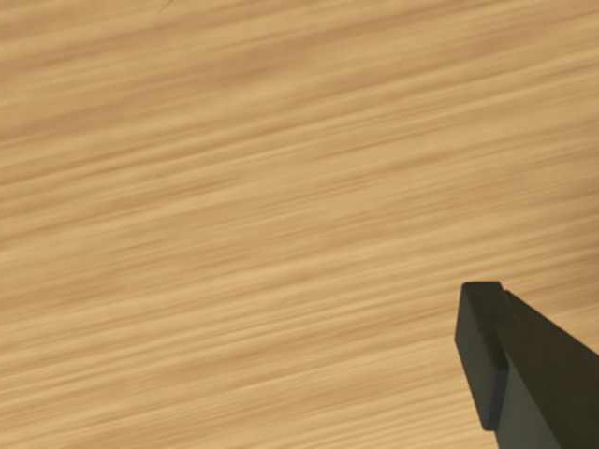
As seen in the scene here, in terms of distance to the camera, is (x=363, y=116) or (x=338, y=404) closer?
(x=363, y=116)

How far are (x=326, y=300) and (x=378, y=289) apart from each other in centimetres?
1.7

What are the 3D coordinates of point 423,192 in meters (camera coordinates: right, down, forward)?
(0.034, -0.009, 0.209)

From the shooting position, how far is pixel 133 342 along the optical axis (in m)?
0.23

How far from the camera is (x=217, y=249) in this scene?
20.8 centimetres

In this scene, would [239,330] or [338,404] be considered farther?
[338,404]

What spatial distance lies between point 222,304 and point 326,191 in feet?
0.17

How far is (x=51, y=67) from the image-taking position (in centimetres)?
15.4

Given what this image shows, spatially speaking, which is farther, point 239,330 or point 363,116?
point 239,330

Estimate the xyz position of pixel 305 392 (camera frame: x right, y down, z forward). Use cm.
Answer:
(0.2, 6.2, 28.0)

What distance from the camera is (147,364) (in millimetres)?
242

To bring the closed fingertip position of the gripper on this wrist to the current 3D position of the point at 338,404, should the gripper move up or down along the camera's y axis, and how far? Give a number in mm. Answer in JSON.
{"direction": "down", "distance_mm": 55}

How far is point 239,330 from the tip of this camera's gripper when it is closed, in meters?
0.12

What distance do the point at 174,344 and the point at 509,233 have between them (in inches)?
4.30

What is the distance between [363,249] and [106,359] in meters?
0.09

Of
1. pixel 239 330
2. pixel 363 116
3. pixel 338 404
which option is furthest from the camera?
pixel 338 404

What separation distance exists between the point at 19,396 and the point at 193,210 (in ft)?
0.31

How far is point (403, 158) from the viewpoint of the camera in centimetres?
19.7

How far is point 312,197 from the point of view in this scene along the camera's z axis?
0.659ft

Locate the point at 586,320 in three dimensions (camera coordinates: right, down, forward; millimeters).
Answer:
(108, 36, 287)

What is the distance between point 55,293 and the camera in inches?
8.12

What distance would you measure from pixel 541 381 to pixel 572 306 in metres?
0.19

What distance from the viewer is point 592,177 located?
0.726ft

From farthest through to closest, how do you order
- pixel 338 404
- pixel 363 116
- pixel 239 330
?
pixel 338 404, pixel 239 330, pixel 363 116

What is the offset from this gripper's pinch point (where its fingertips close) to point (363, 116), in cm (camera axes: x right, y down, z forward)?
(2.8, -4.0, 6.4)

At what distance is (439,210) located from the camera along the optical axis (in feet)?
0.71
